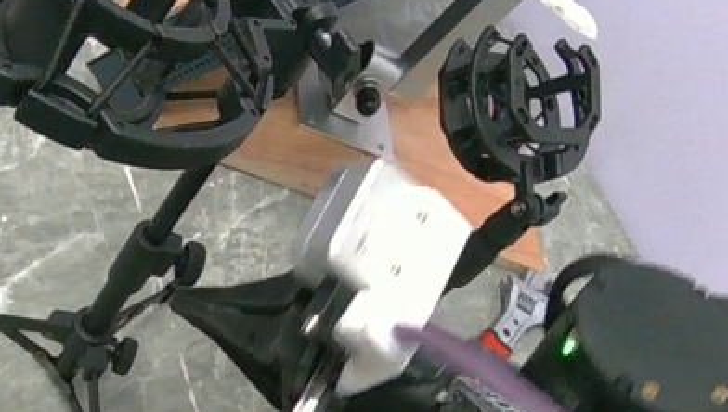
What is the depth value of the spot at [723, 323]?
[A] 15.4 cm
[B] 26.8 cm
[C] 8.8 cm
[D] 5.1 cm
B
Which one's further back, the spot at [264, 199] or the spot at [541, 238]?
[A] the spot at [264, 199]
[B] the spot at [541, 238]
B
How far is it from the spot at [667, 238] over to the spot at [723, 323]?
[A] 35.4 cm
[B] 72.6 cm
B
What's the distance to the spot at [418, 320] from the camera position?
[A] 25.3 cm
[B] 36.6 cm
A
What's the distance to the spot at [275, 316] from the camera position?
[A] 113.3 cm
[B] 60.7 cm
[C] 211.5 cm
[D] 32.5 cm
D
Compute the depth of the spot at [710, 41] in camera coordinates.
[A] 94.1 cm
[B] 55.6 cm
A
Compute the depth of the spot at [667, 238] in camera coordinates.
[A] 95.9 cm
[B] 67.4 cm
A
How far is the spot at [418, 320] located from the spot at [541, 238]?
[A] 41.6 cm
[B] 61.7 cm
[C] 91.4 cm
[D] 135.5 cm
B
